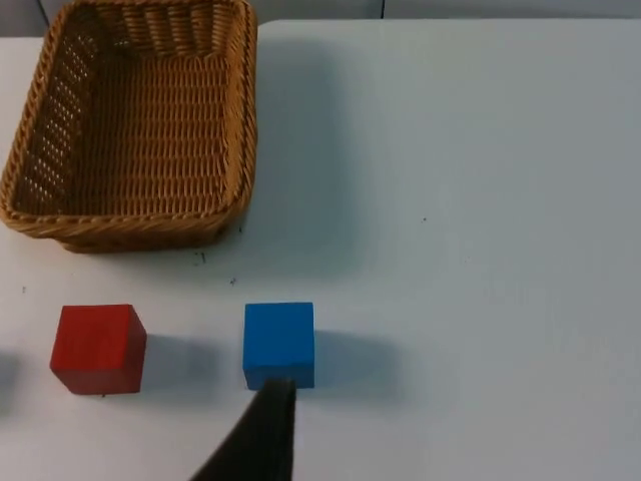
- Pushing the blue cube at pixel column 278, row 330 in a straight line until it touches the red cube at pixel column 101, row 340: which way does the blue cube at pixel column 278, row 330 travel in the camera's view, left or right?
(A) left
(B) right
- A
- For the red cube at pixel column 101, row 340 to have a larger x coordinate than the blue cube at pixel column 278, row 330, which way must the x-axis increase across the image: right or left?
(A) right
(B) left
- B
